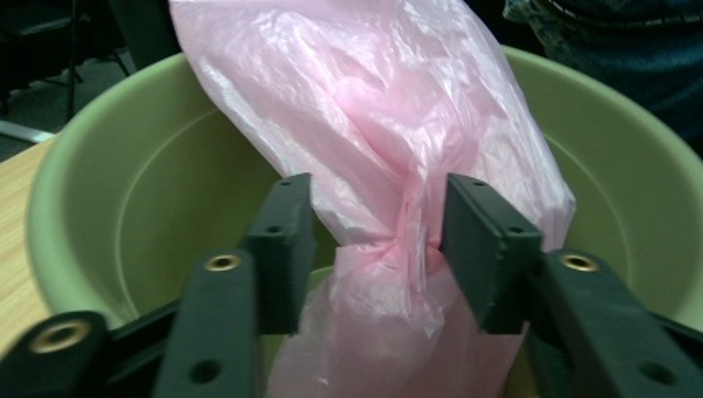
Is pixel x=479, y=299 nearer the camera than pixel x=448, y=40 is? yes
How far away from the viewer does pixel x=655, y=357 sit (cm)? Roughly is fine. 5 centimetres
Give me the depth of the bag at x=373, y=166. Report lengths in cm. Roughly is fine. 13 centimetres
